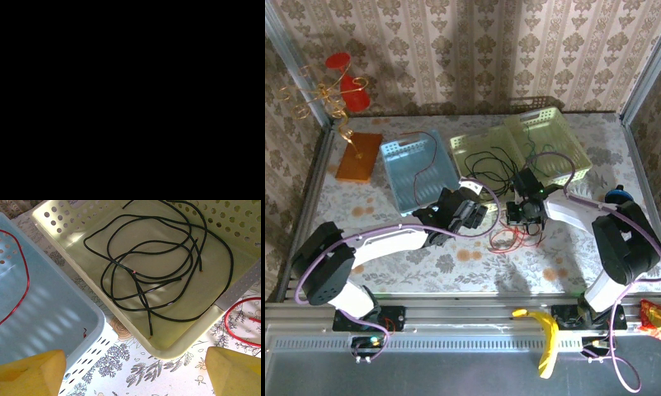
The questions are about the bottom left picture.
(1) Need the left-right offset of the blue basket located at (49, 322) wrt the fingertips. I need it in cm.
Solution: left by 13.0 cm
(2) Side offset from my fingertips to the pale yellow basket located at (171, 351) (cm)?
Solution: right by 2.8 cm
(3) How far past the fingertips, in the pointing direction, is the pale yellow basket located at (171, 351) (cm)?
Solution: about 2.0 cm
